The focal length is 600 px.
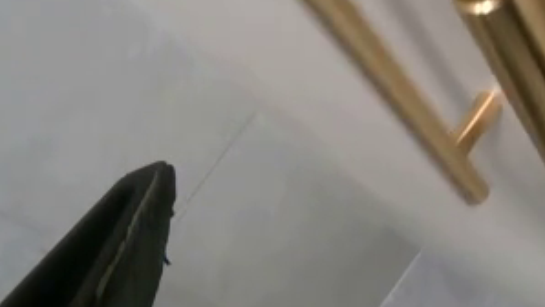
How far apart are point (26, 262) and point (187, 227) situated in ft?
0.480

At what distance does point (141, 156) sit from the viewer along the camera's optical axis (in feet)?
1.791

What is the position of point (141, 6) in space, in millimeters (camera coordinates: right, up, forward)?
(-98, 113, 487)

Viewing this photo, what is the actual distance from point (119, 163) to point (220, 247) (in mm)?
161

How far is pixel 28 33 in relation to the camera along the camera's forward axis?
0.470 meters

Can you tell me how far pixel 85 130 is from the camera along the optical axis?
0.517 metres

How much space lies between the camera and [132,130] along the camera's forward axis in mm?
534

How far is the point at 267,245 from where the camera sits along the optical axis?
2.244ft

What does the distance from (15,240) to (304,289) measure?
1.221ft

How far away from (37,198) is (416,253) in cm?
55.3

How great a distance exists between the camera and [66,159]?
0.521 meters

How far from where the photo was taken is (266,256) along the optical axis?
695 millimetres

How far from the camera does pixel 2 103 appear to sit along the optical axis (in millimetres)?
482

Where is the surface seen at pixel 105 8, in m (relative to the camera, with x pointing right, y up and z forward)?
(-0.124, 0.109, 0.483)

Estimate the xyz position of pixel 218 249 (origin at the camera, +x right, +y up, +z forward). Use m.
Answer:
(-0.056, -0.104, 0.651)

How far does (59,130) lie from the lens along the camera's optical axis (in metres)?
0.508

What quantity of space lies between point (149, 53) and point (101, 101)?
0.054m
